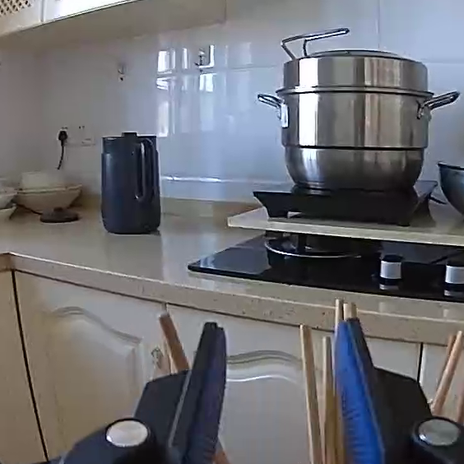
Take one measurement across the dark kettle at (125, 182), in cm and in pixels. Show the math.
True size ~ 13.8 cm
Edges: (101, 182), (159, 182)
Apparent size = 159 - 101 = 58 px
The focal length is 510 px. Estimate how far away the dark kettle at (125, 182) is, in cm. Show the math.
Depth = focal length * true size / apparent size = 510 * 13.8 / 58 = 121.3 cm
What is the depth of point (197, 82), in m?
1.40
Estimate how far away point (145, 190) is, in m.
1.15
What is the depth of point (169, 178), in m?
1.49
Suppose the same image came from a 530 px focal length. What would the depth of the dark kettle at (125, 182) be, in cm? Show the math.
Depth = focal length * true size / apparent size = 530 * 13.8 / 58 = 126.1 cm
